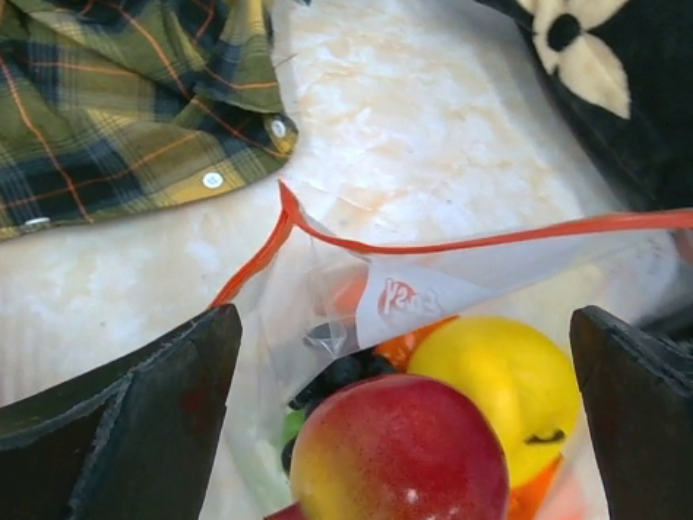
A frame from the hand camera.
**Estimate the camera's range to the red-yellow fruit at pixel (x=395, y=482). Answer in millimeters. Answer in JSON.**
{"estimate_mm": 166}

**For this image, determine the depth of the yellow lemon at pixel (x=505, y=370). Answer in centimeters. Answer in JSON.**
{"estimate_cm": 24.4}

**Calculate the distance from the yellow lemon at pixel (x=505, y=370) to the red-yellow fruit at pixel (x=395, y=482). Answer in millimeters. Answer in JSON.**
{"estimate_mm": 96}

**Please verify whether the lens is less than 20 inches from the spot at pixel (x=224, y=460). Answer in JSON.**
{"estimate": true}

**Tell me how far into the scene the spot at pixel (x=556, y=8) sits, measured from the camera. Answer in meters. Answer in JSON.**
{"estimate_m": 0.429}

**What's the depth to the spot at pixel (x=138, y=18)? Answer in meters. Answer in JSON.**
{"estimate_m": 0.386}

